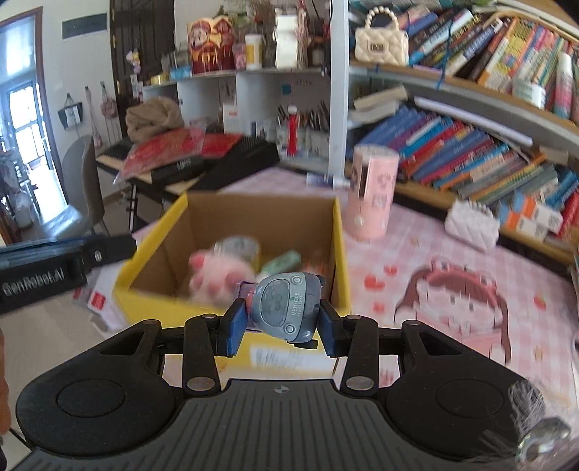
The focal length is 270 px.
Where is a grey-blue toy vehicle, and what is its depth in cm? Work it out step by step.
Pixel: (286, 308)
Endpoints: (279, 339), (292, 272)
Size in pixels = √((292 − 279)² + (339 − 272)²) = 68 px
Physical size ≈ 3.3 cm
Depth = focal length × physical size ÷ size in pixels = 270 × 3.3 ÷ 68 = 13.1 cm
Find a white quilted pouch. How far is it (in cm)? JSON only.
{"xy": [470, 225], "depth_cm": 44.1}
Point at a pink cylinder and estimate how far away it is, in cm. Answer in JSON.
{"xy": [373, 192], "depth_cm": 43.4}
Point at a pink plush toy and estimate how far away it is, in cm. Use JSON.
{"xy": [217, 279], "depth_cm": 29.5}
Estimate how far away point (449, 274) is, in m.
0.404
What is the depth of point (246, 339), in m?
0.247
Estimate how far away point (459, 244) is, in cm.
47.4
